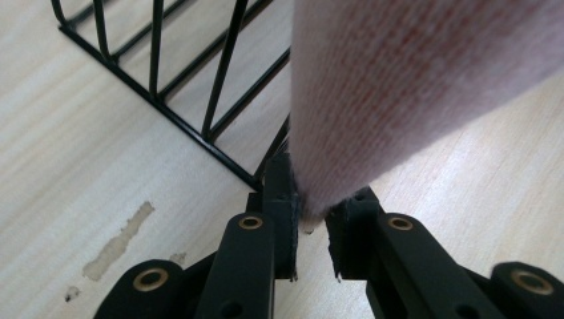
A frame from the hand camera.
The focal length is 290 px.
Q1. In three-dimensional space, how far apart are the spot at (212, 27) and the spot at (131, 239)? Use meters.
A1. 0.12 m

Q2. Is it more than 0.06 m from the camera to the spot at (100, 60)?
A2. yes

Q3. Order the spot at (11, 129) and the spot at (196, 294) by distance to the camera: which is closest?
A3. the spot at (196, 294)

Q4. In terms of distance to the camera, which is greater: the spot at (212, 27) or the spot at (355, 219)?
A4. the spot at (212, 27)

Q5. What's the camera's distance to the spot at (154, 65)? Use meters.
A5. 0.12 m

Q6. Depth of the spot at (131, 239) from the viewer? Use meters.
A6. 0.13 m

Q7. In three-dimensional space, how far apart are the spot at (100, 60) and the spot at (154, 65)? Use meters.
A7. 0.04 m

